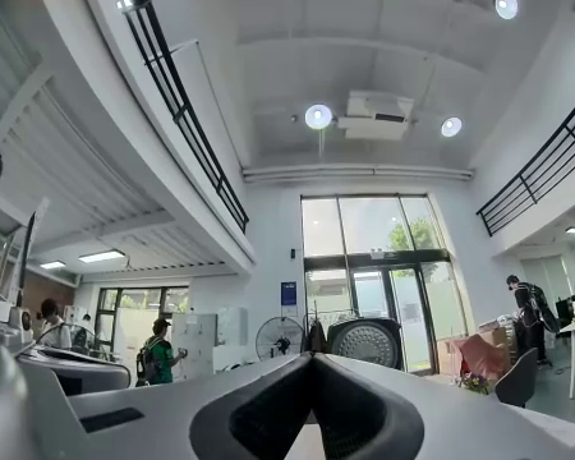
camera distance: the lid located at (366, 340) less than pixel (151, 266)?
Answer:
yes
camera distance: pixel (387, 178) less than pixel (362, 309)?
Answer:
no
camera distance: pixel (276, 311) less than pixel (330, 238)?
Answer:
yes
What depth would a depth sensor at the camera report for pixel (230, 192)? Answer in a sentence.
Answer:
It's roughly 11.9 feet from the lens.
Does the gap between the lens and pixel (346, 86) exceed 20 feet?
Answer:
no
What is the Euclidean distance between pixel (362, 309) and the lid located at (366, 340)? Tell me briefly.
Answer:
Straight line: 10.8 feet.
